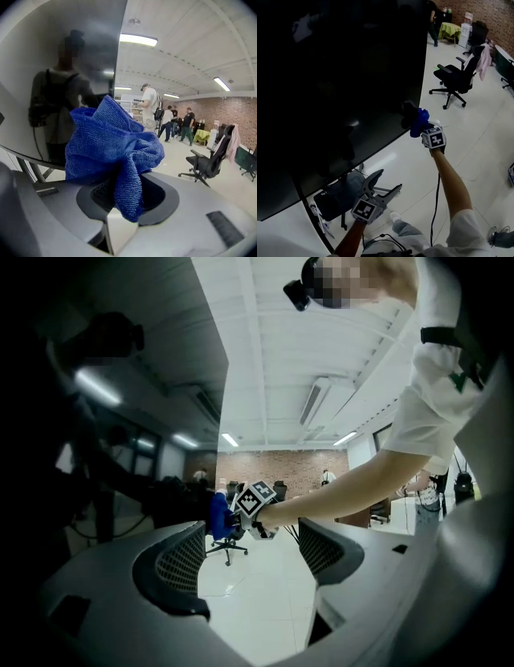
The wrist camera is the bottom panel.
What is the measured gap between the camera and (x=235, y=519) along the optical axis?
0.366m

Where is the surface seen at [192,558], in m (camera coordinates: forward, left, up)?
(0.062, 0.043, -0.065)

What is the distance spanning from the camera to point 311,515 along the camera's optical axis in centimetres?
26.4

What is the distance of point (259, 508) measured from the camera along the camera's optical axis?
12.69 inches

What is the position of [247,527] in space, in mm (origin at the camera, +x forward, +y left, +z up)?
(338, 29, -206)

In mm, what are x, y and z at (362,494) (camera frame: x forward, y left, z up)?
(207, -226, -73)

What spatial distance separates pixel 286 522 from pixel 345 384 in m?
2.506

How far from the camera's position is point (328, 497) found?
0.834 ft

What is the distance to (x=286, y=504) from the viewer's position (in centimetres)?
30.8

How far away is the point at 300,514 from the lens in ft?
0.912

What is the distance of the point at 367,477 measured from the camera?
20.6cm

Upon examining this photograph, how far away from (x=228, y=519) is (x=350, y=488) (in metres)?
0.367

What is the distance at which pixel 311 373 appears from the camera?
64.60 inches

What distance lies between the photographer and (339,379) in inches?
64.80

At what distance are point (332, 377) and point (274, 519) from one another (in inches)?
96.16

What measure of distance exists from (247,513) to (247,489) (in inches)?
2.80
